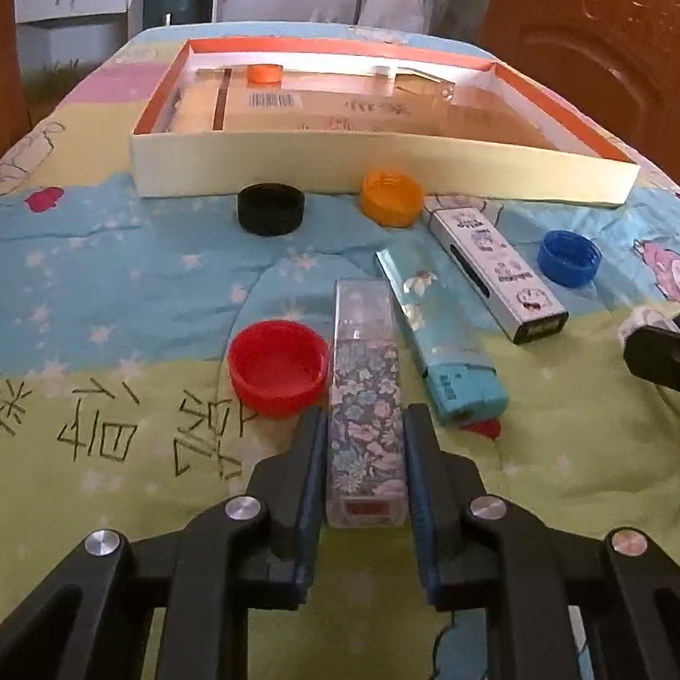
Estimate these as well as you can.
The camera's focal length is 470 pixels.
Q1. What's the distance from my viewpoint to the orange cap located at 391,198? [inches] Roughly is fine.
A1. That's 9 inches.

